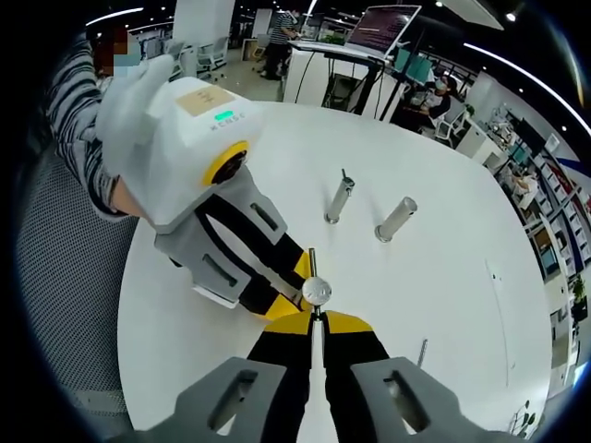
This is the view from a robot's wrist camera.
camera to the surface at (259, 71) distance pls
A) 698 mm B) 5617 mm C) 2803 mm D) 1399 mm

C) 2803 mm

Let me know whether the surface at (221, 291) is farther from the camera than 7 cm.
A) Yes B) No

A) Yes

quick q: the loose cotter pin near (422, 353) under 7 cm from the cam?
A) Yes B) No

B) No

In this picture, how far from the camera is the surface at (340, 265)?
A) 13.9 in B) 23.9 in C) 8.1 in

C) 8.1 in

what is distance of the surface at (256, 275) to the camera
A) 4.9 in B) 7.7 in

A) 4.9 in

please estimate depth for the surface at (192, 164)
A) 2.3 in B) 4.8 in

A) 2.3 in

